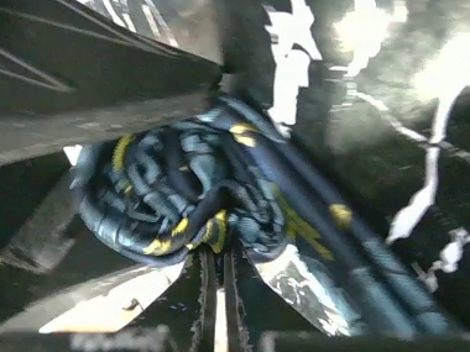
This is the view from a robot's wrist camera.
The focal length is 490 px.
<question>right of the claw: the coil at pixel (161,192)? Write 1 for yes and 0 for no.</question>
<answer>0</answer>
